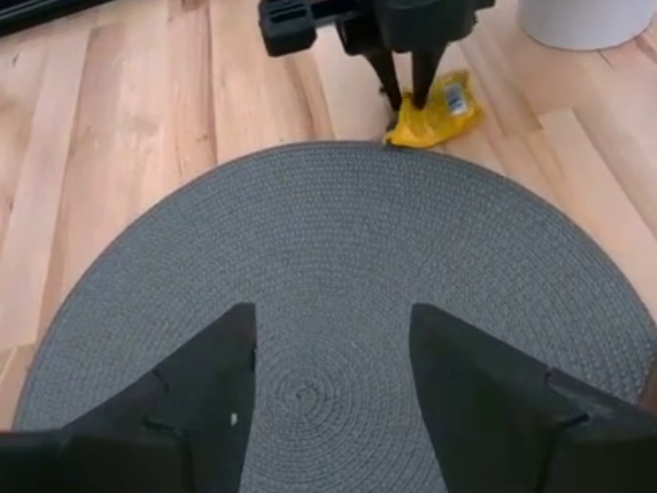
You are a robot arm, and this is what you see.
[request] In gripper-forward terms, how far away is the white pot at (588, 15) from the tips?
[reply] 11 in.
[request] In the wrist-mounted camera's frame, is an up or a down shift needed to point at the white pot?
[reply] Up.
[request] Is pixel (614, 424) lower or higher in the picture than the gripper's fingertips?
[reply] Lower.
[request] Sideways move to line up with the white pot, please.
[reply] 8 in right.
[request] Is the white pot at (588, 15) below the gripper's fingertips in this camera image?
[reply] No.
